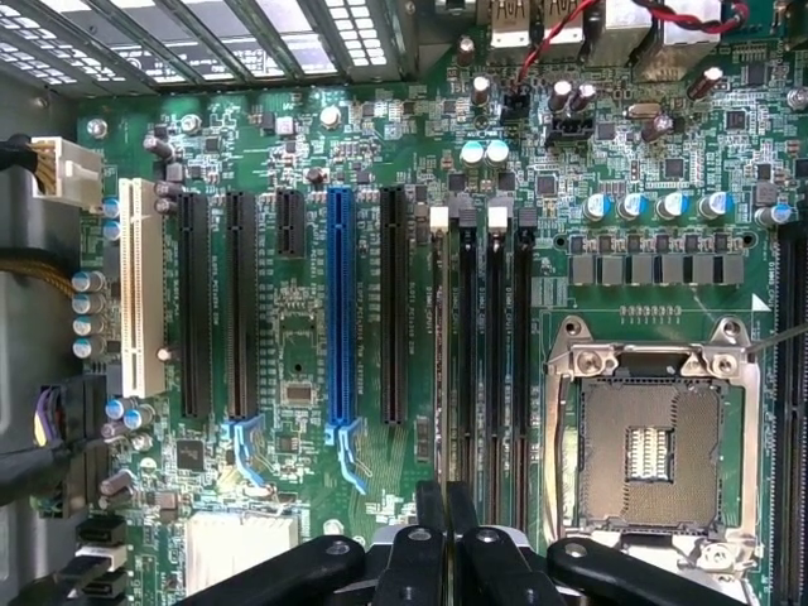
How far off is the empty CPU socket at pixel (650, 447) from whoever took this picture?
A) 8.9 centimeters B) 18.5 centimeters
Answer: B)
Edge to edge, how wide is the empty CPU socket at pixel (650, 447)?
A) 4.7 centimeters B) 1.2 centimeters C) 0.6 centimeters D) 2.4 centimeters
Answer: A)
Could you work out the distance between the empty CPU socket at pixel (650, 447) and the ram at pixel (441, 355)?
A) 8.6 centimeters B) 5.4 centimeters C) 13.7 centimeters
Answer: A)
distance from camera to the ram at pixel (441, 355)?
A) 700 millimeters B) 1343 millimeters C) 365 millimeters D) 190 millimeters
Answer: D)
